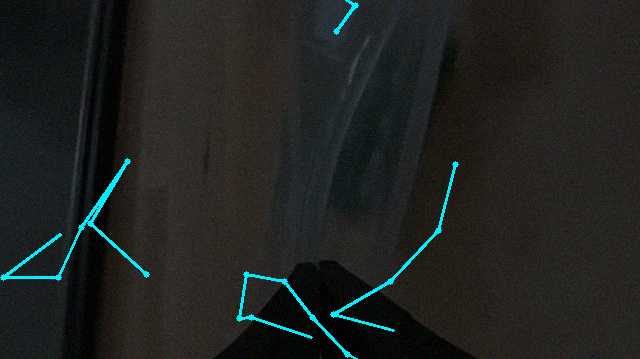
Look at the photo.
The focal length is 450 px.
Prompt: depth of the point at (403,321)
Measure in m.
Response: 0.074 m

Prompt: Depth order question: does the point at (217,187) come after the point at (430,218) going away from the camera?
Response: yes

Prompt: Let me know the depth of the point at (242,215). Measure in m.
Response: 0.310 m

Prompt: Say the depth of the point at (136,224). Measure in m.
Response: 0.336 m

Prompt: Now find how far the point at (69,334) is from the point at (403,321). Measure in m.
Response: 0.323 m

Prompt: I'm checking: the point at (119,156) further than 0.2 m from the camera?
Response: yes

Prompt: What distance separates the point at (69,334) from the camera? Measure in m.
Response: 0.311 m

